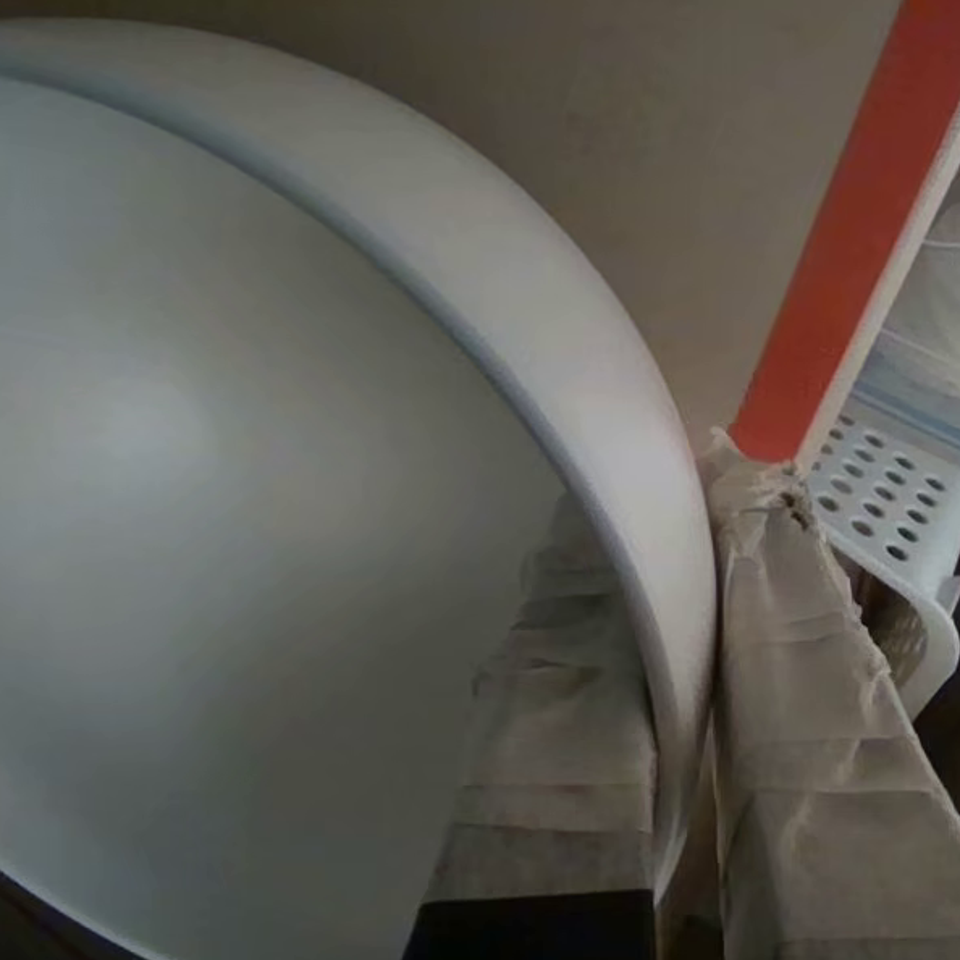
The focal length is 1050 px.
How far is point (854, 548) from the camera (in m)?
0.40
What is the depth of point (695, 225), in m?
0.13
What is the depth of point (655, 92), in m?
0.12
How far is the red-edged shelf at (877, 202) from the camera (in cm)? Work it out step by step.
Physical size ≈ 1.2 cm
Opposite edges: (829, 183), (929, 223)
Size in the image = √((929 − 829)² + (223 − 183)²) = 108 px
Depth = focal length × physical size / size in the image = 1050 × 1.2 / 108 = 11.7 cm
